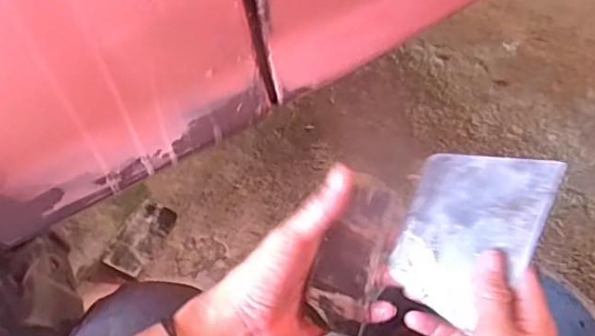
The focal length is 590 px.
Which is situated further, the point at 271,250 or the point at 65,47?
the point at 271,250

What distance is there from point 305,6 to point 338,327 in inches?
10.03

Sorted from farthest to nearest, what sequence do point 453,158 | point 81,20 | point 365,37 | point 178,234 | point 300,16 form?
1. point 178,234
2. point 453,158
3. point 365,37
4. point 300,16
5. point 81,20

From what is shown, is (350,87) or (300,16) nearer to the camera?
(300,16)

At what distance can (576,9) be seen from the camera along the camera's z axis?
115.3 centimetres

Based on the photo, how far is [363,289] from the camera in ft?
1.609

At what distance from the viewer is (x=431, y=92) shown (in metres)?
1.060

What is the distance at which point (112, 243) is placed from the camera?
914 mm

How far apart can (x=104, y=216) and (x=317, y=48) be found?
67.9cm

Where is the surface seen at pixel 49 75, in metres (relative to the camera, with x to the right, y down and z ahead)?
(-0.124, -0.046, 0.298)

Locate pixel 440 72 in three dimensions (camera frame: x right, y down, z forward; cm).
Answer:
(26.5, -17.8, 108.2)

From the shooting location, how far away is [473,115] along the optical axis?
102.7cm

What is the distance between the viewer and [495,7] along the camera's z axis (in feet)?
3.823

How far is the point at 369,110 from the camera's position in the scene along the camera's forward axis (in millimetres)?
1043

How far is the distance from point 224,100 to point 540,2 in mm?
988

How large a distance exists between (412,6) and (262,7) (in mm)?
121

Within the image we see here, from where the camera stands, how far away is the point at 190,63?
349mm

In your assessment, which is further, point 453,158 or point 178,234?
point 178,234

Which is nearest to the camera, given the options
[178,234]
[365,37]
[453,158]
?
[365,37]

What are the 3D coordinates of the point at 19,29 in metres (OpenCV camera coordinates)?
(-0.122, -0.061, 0.263)

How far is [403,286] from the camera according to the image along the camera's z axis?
465 millimetres

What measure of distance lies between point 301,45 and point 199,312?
195mm

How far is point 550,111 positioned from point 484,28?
8.61 inches
